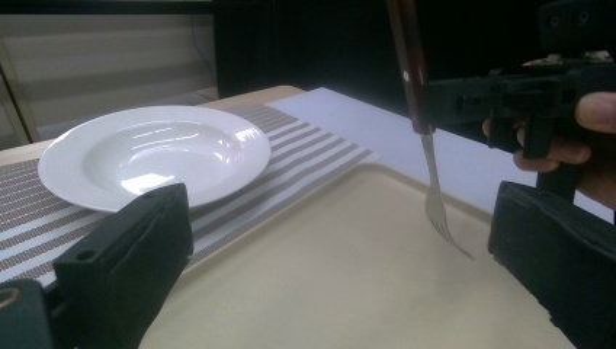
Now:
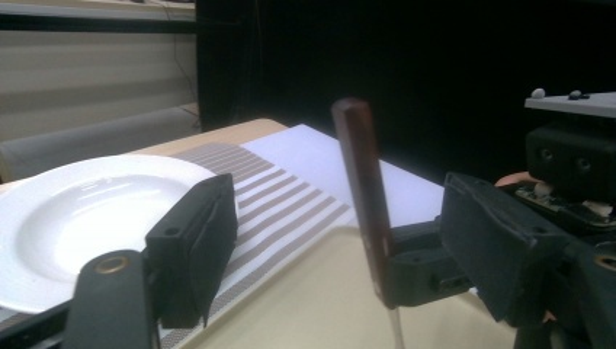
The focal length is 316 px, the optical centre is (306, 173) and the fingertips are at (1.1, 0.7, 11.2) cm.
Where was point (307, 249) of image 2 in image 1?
[335, 180]
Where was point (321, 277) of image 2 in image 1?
[350, 202]
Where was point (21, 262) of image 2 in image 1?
[88, 180]
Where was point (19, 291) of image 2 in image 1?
[92, 198]
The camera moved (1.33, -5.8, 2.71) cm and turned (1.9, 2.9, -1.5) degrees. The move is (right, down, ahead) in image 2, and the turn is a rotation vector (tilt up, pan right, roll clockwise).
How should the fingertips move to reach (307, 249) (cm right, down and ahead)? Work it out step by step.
Same point in image 1: (335, 180)
Lens distortion: small
Corrected for the turn = (335, 180) rotated by (-1.9, -2.9, 1.5) degrees = (319, 191)
Parallax in y = 191 - 249 = -58 px
Pixels from centre = 191 - 173 = 18 px
Depth = (focal length · move down - pixels from centre · move ahead) / parallax = (316 · (-5.8) - 18 · 2.71) / (-58) = (-1832.8 - 48.78) / (-58) = -1881.58 / (-58) = 32.4 cm
Right of the camera = (x - centre x) · depth / focal length = (307 - 306) · 32.4 / 316 = 0.1 cm
Down from the camera = (y - centre y) · depth / focal length = (249 - 173) · 32.4 / 316 = 7.8 cm
Offset = (right, down, depth) - fingertips = (0.1, 7.8, 32.4) - (1.1, 0.7, 11.2) = (-1.0, 7.1, 21.2) cm
Between the fingers? no
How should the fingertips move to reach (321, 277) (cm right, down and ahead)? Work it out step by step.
Same point in image 1: (350, 202)
Lens distortion: small
Corrected for the turn = (350, 202) rotated by (-1.9, -2.9, 1.5) degrees = (333, 213)
Parallax in y = 213 - 277 = -64 px
Pixels from centre = 213 - 173 = 40 px
Depth = (focal length · move down - pixels from centre · move ahead) / parallax = (316 · (-5.8) - 40 · 2.71) / (-64) = (-1832.8 - 108.4) / (-64) = -1941.2 / (-64) = 30.3 cm
Right of the camera = (x - centre x) · depth / focal length = (321 - 306) · 30.3 / 316 = 1.4 cm
Down from the camera = (y - centre y) · depth / focal length = (277 - 173) · 30.3 / 316 = 10.0 cm
Offset = (right, down, depth) - fingertips = (1.4, 10.0, 30.3) - (1.1, 0.7, 11.2) = (0.3, 9.3, 19.1) cm
Between the fingers? no
